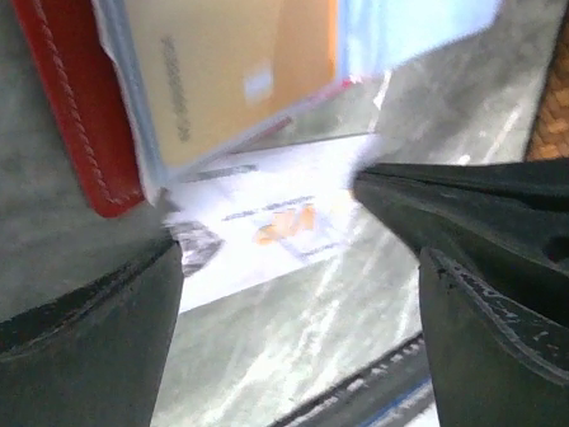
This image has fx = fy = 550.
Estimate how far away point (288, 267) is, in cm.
20.2
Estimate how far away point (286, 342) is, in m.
0.233
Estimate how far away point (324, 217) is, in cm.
20.1
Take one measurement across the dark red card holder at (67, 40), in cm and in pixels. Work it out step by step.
True size ≈ 1.2 cm
Edge pixels: (32, 53), (97, 30)
Apparent size = √((97 − 32)² + (53 − 30)²) = 69 px
